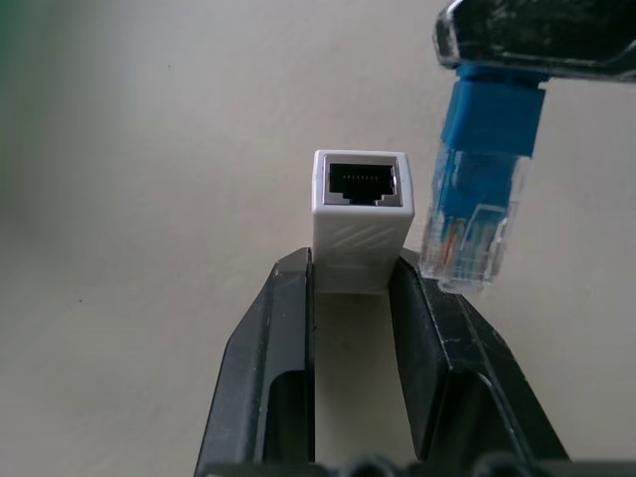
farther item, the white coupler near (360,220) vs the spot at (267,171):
spot at (267,171)
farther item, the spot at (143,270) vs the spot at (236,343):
spot at (143,270)
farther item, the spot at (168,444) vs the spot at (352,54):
spot at (352,54)
